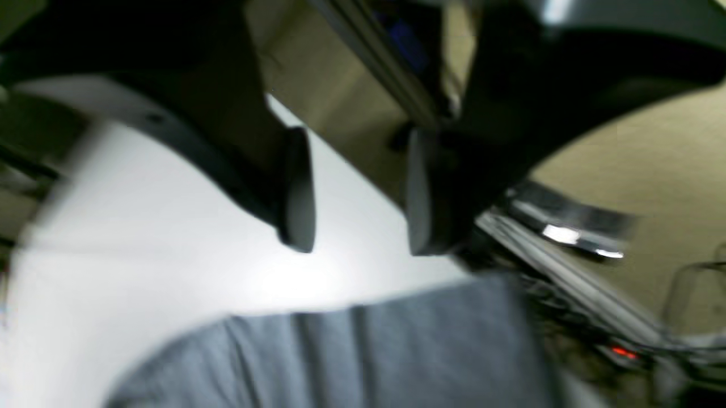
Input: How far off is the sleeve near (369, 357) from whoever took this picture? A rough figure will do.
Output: Roughly 7 inches.
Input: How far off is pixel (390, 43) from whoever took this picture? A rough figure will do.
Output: Roughly 24 inches.
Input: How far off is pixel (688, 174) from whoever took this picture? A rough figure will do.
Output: Roughly 27 inches.
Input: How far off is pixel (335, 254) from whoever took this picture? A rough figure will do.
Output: Roughly 9 inches.
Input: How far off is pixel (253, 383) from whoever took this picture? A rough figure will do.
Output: Roughly 8 inches.
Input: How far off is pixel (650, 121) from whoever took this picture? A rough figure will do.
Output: Roughly 30 inches.
